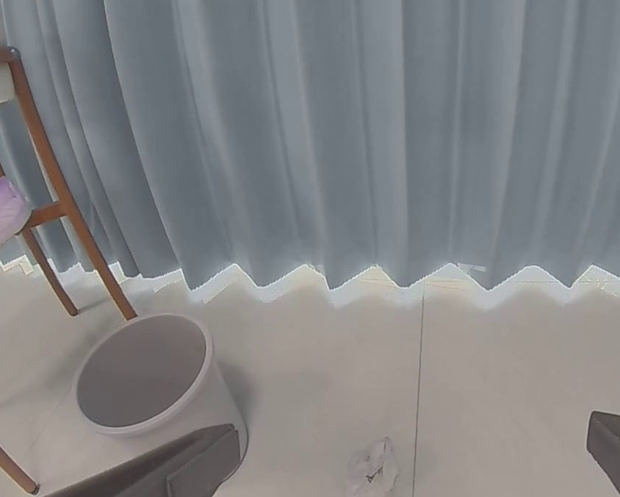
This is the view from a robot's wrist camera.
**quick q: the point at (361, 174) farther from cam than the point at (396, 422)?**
Yep

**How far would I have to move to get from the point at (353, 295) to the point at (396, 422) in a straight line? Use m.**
0.358 m

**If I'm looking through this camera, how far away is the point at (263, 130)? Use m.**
0.829 m

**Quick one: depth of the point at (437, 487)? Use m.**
0.508 m

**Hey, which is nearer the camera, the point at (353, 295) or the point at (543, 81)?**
The point at (543, 81)

